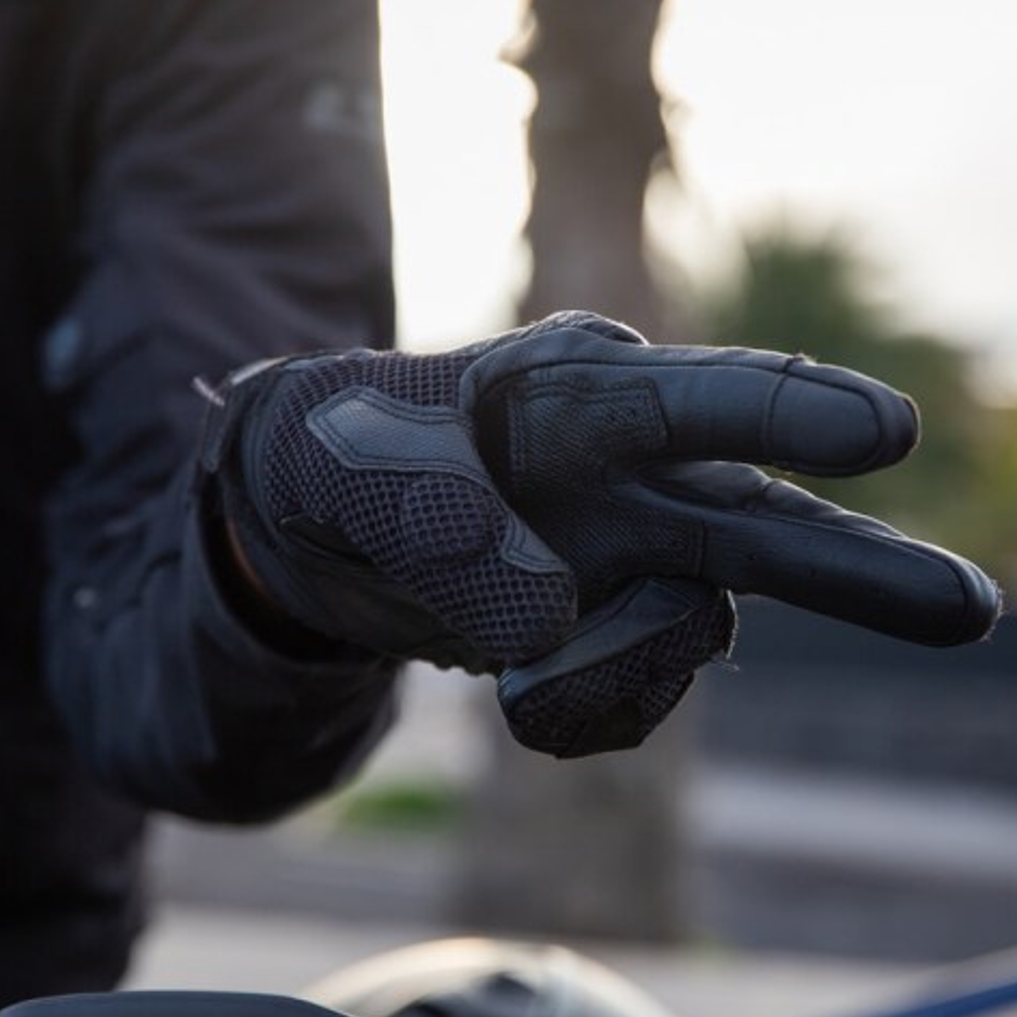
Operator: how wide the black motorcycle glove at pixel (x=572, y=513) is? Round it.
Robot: 11 cm
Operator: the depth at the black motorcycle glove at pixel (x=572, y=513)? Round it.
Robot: 74 cm
